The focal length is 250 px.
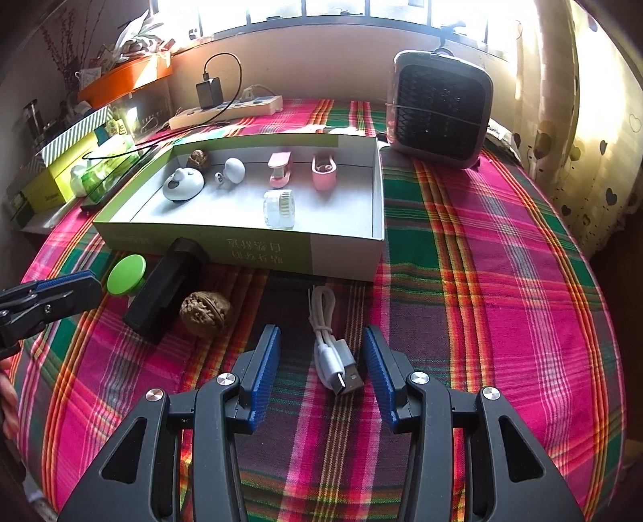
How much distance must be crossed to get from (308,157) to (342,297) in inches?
6.32

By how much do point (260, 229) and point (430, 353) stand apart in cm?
11.3

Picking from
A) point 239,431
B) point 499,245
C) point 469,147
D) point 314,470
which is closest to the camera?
point 239,431

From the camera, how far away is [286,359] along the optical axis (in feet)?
0.394

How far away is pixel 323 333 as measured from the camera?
0.121 m

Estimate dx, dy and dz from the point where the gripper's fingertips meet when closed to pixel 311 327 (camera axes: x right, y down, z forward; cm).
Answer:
(-0.5, -0.5, 0.2)

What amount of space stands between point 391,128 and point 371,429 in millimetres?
282

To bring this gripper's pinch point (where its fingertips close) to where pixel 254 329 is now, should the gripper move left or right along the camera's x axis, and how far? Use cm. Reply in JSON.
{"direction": "left", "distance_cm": 3.7}

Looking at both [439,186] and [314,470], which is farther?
[439,186]

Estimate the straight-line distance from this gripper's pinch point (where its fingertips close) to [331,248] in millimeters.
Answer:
47

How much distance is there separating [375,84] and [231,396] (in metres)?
0.600

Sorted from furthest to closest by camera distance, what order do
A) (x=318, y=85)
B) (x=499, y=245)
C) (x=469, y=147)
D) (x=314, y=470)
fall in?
(x=318, y=85), (x=469, y=147), (x=499, y=245), (x=314, y=470)

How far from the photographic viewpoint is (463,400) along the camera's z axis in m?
0.066

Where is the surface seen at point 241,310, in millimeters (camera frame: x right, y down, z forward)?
(-46, 24, 139)

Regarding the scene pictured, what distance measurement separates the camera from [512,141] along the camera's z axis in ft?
0.941

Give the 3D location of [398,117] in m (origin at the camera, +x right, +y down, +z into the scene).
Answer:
(0.086, -0.166, 0.224)

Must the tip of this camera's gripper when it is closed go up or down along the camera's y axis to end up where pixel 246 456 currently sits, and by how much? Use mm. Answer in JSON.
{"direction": "down", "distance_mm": 51}

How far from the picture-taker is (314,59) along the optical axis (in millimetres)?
407

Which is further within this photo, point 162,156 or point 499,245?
point 162,156

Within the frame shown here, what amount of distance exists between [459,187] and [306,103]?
0.379 metres

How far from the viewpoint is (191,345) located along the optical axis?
12.4cm

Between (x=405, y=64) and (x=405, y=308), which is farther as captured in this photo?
(x=405, y=64)

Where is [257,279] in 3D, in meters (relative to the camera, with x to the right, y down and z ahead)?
(-0.039, 0.007, 0.152)

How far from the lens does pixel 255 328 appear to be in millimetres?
132

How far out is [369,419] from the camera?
0.099m

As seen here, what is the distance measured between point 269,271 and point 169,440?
11.7 cm

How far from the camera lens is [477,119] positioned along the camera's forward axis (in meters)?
0.182
